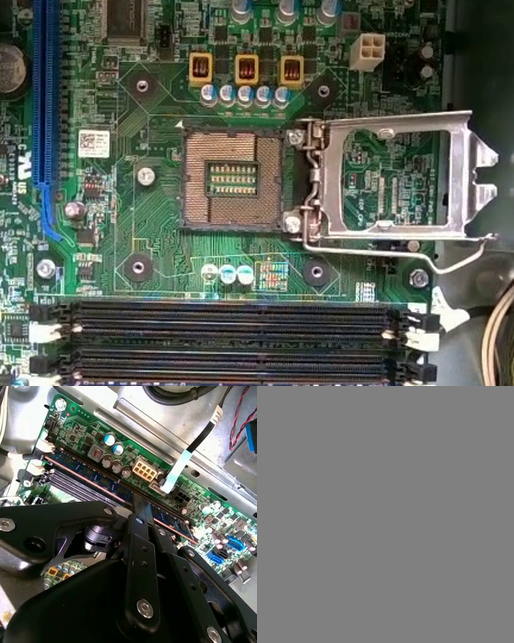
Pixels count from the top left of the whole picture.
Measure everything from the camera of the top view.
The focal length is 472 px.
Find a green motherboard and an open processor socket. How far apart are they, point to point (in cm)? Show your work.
Green motherboard: pixel (140, 239), depth ≈ 19.8 cm
Open processor socket: pixel (231, 177), depth ≈ 19.6 cm
Gap across the image ≈ 4.6 cm
Depth gap = 19.8 - 19.6 = 0.2 cm
Distance = √(gap across the image² + depth gap²) = √(4.6² + 0.2²) = 4.6 cm
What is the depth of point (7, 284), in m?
0.200
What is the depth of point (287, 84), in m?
0.188
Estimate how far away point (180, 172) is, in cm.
19.5
